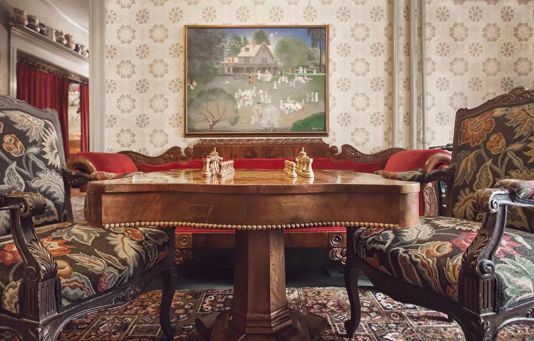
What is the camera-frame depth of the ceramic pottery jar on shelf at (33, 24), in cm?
592.6
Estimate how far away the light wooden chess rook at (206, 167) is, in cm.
123.1
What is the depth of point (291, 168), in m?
1.369
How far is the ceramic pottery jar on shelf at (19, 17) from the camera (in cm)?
560.9
